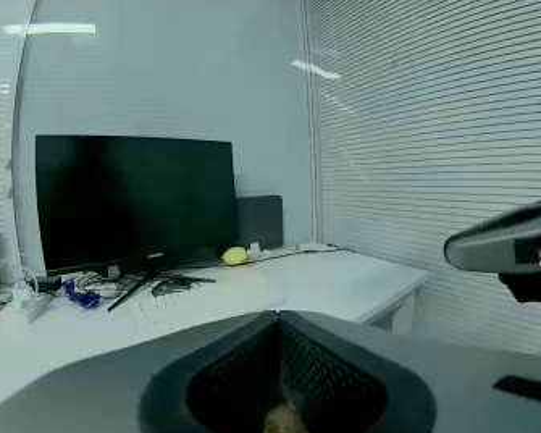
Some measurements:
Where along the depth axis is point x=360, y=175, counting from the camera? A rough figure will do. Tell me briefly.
Estimated at 99 centimeters.

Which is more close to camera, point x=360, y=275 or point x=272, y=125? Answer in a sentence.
That would be point x=360, y=275.

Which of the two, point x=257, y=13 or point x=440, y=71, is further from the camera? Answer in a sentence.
Point x=257, y=13 is deeper.

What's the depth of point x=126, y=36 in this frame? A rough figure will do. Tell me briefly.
Estimated at 69 centimeters.

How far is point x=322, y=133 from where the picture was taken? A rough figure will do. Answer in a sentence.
The depth is 115 centimeters.

